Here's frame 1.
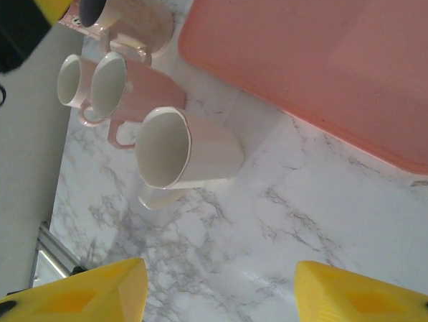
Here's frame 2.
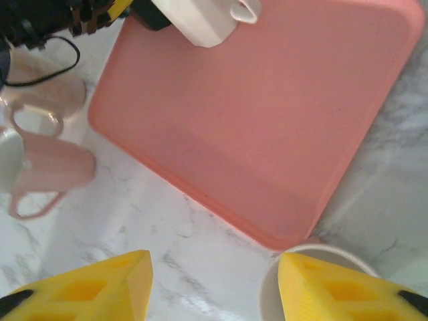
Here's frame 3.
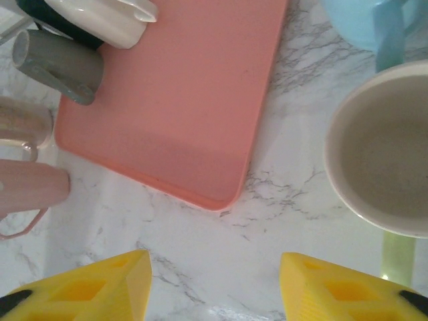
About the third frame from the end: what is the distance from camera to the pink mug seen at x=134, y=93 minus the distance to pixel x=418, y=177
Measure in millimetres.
105 mm.
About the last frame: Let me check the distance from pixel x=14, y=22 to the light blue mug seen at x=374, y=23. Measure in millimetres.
About 784 mm, straight-line.
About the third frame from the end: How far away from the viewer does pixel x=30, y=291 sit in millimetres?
I'd estimate 69 mm.
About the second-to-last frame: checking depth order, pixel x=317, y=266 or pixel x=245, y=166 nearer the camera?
Pixel x=317, y=266 is nearer the lens.
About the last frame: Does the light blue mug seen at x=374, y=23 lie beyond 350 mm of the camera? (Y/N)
N
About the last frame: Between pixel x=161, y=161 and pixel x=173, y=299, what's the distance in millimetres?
My estimate is 172 mm.
